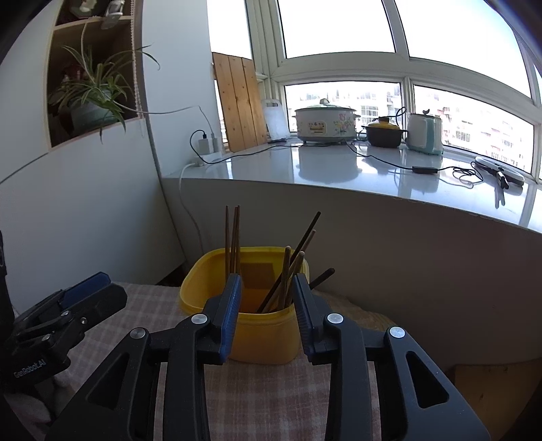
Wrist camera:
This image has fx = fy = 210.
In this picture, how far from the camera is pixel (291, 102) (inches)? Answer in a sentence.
Pixel (291, 102) appears at a camera distance of 39.8 inches.
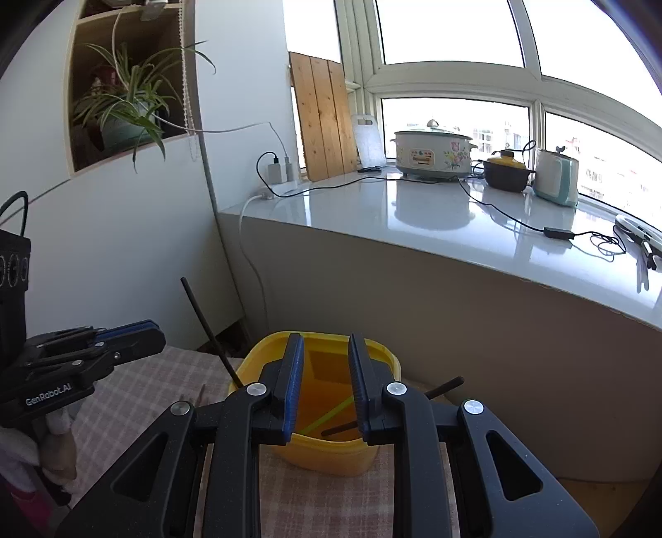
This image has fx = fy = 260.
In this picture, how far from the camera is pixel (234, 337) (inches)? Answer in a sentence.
Pixel (234, 337) appears at a camera distance of 29.8 inches.
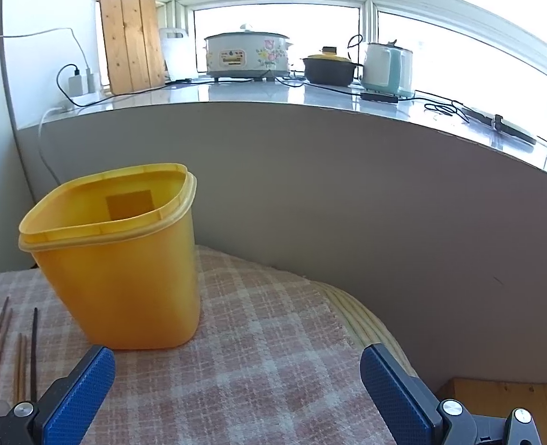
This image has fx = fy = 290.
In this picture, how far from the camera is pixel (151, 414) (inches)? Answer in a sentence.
Pixel (151, 414) appears at a camera distance of 7.1 inches.
